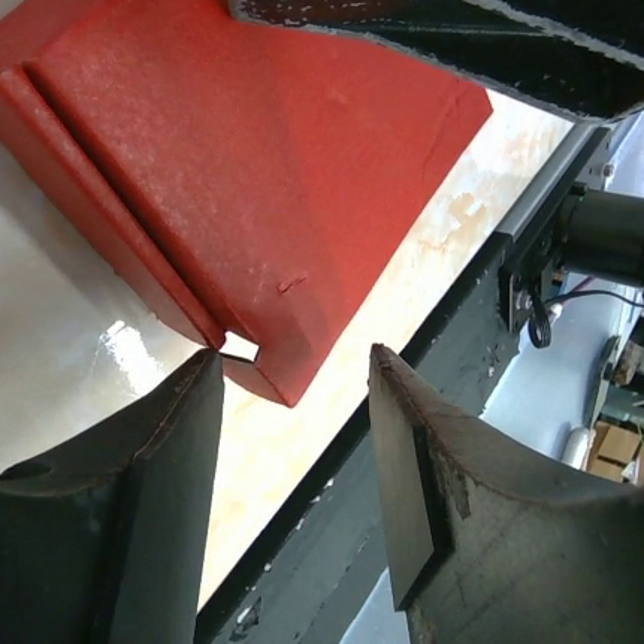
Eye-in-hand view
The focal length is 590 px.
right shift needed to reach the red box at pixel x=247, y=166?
no
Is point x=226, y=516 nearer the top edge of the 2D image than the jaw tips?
No.
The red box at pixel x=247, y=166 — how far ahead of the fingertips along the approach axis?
Looks like 0.019 meters.
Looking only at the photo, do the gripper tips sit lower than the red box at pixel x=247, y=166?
Yes.
